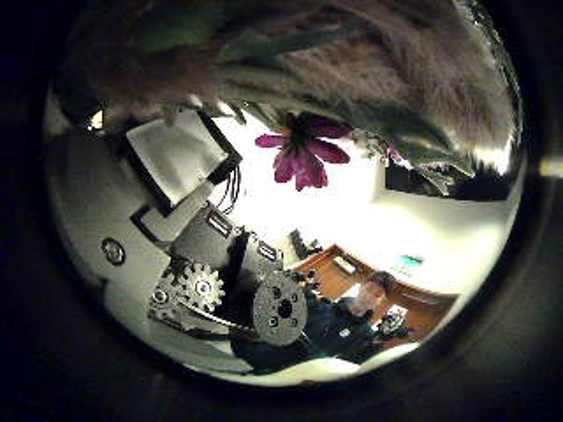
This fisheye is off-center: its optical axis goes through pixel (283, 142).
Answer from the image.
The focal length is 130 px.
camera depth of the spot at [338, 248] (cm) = 122.0
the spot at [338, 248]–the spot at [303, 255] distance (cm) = 42.5
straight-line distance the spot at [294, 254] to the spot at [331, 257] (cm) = 44.9
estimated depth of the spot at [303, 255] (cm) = 118.6
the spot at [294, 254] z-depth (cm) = 122.5
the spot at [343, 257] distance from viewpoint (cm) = 109.7
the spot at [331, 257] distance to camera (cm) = 119.2
